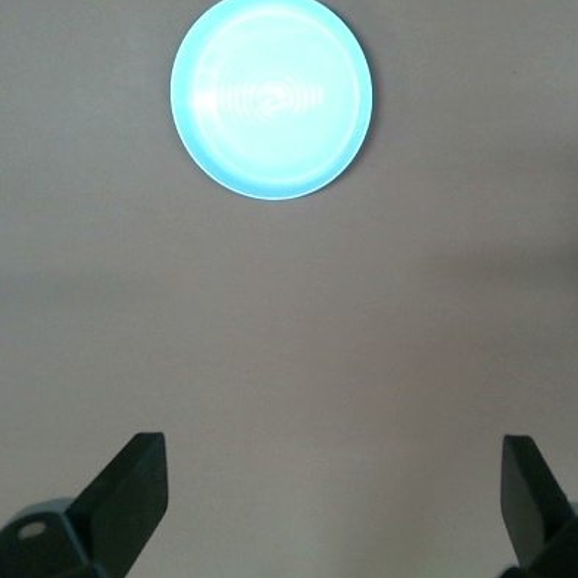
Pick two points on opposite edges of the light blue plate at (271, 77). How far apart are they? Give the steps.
Actual span ≈ 18.4 cm
Opposite edges: (171, 94), (371, 94)
Span in the image = 371 − 171 = 200 px
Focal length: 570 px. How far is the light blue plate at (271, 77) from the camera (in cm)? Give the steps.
Depth = focal length × actual span ÷ span in the image = 570 × 18.4 ÷ 200 = 52.4 cm
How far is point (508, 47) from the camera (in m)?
0.510
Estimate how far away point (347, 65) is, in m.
0.511
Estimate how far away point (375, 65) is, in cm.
52.0
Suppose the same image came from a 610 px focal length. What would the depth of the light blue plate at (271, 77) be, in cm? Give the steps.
Depth = focal length × actual span ÷ span in the image = 610 × 18.4 ÷ 200 = 56.1 cm
